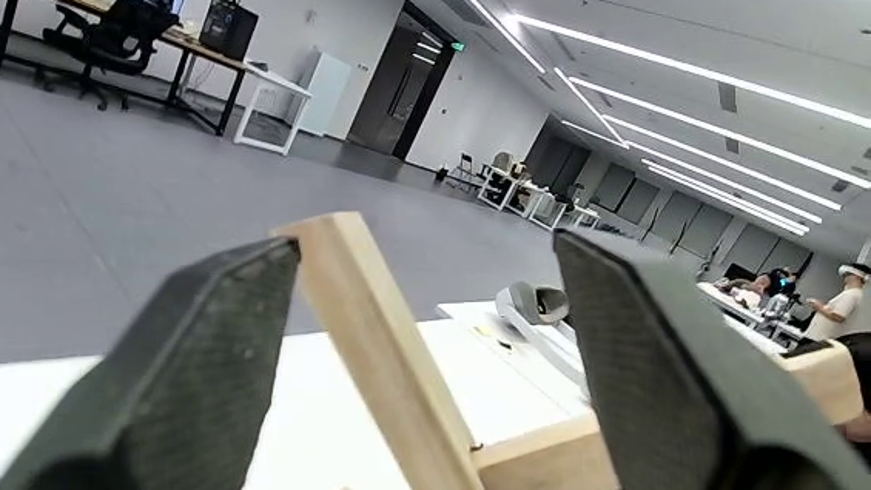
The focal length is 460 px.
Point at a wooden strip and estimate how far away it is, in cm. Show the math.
Position in the image: (366, 315)
Endpoints: (374, 418), (444, 382)
Size in the image = sqrt((444 - 374)**2 + (418 - 382)**2) = 79 px
Physical size ~ 2.8 cm
Depth = focal length * physical size / size in the image = 460 * 2.8 / 79 = 16.3 cm
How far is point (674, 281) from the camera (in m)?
0.07
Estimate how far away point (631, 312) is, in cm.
6.8
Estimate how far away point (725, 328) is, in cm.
6.1
